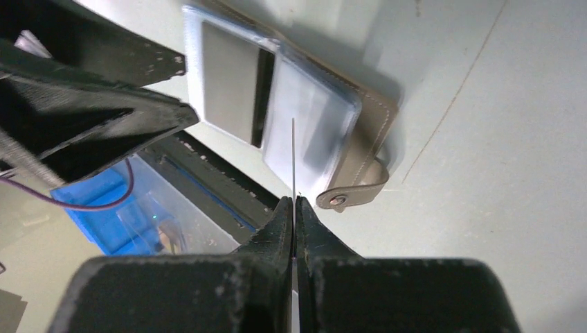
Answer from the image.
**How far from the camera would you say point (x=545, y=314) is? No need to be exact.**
6 inches

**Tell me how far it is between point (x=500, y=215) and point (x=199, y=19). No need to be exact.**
8 inches

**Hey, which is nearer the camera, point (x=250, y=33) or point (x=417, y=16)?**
point (x=417, y=16)

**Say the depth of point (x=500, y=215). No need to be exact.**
6 inches

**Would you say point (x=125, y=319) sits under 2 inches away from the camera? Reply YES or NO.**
YES

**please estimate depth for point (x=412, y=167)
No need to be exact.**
7 inches

